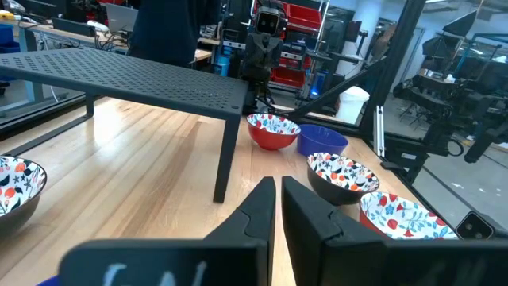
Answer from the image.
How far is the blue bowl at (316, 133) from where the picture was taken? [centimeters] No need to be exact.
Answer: 63cm
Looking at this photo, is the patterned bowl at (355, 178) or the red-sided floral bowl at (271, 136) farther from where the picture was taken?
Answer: the red-sided floral bowl
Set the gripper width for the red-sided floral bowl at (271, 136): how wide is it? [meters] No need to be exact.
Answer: 0.11m
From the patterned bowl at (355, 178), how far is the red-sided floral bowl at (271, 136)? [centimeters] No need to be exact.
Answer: 18cm
